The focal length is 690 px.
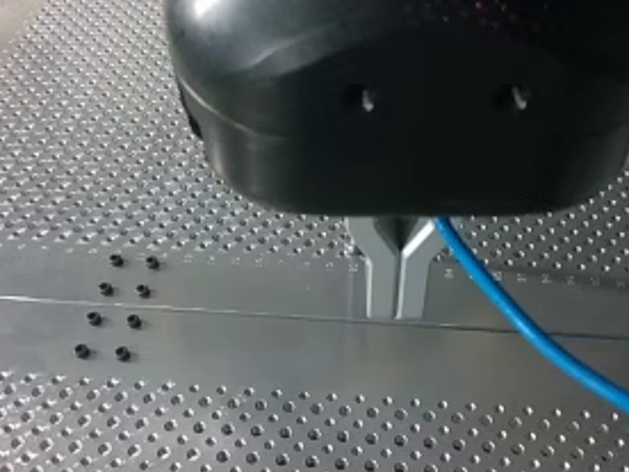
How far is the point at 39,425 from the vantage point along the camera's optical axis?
483mm

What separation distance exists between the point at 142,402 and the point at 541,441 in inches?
11.06

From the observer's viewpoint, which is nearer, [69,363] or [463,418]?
[463,418]

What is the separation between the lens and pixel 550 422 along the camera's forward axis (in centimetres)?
47.6

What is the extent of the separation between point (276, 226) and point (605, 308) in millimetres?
281

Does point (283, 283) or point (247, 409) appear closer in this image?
point (247, 409)

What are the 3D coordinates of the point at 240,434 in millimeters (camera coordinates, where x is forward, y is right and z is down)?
(476, -51, 137)

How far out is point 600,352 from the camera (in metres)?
0.52

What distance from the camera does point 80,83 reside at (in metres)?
0.76

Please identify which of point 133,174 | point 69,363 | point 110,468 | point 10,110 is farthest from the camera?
point 10,110

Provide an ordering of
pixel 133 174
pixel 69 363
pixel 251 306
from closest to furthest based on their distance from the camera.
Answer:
1. pixel 69 363
2. pixel 251 306
3. pixel 133 174

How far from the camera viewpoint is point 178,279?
57.1 cm

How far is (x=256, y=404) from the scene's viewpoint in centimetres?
49.2

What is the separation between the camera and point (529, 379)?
50.0 centimetres

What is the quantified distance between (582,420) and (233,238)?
31.5cm

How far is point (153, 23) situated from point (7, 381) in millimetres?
484

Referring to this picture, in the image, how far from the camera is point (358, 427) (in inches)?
18.76

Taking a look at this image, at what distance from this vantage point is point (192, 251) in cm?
59.2

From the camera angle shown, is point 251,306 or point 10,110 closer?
point 251,306

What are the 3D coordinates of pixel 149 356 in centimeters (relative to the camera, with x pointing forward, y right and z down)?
(52.0, -12.4, 9.1)

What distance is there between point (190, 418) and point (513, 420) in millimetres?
228

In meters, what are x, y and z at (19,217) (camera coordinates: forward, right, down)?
(0.621, -0.258, -0.015)

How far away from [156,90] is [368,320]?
1.205 feet
